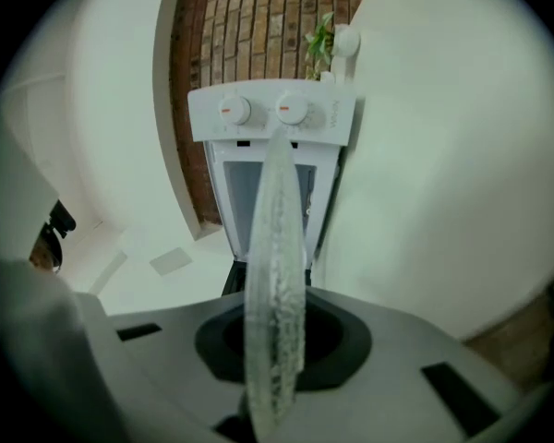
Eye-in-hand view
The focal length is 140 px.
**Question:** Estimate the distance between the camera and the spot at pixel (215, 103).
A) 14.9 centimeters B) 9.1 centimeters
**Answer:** A)

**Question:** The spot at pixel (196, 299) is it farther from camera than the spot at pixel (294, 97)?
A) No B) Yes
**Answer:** B)

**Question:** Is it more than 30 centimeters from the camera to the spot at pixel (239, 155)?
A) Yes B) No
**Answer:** B)

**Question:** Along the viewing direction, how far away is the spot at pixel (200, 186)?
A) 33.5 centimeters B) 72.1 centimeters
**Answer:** B)

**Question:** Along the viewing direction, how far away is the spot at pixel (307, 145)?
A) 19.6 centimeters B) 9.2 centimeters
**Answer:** A)

